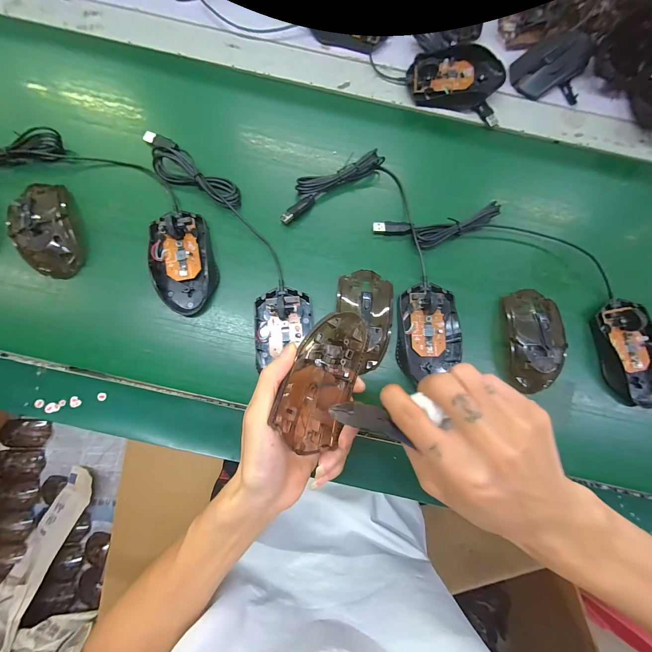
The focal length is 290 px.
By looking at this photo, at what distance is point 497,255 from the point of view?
33.0 centimetres

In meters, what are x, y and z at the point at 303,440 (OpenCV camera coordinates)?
(-0.017, 0.087, 0.220)

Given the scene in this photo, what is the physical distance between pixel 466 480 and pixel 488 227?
0.959 feet

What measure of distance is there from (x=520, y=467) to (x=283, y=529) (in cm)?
35.6

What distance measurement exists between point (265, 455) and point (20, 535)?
2.626ft

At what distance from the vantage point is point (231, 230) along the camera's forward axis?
0.325 metres

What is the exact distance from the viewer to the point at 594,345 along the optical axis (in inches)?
12.60

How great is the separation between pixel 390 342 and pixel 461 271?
119 millimetres

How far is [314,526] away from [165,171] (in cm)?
49.5

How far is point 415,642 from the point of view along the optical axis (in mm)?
247

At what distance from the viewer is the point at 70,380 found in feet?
0.970

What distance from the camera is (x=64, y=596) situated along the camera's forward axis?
58.8 centimetres

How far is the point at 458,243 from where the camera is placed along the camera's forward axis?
0.336 m

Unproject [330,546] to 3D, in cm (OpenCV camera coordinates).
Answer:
(0.6, 30.0, 39.0)

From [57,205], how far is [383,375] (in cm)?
39.3

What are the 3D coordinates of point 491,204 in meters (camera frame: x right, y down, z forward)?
(0.192, -0.140, 0.333)

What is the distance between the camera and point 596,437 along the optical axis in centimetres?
31.1

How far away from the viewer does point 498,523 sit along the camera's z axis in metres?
0.169

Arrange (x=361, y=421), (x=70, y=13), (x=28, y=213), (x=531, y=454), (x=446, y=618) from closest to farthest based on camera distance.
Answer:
(x=531, y=454) < (x=361, y=421) < (x=446, y=618) < (x=28, y=213) < (x=70, y=13)

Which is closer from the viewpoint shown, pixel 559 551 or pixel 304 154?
pixel 559 551

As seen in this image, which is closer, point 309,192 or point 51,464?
point 309,192

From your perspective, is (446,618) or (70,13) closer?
(446,618)

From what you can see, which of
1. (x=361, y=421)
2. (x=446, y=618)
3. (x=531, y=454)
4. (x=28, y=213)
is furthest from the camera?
(x=28, y=213)
